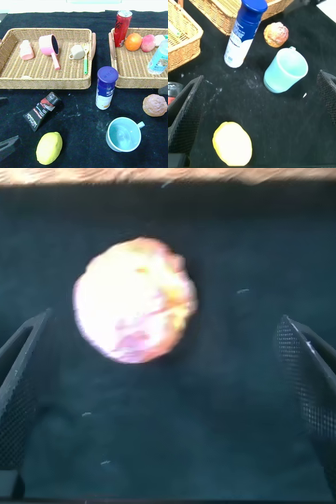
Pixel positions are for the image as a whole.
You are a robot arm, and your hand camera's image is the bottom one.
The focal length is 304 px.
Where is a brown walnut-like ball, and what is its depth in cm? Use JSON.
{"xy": [135, 299], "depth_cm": 16.8}
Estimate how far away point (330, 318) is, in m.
0.211
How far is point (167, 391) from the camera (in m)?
0.240
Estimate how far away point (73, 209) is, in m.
0.210
